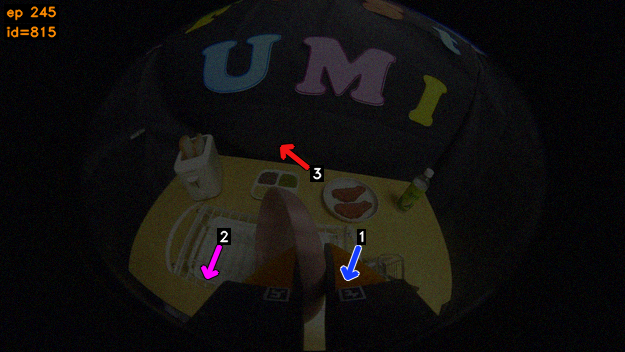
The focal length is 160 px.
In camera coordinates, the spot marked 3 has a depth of 675 millimeters.
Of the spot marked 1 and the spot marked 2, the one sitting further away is the spot marked 2.
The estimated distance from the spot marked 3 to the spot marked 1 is 662 millimeters.
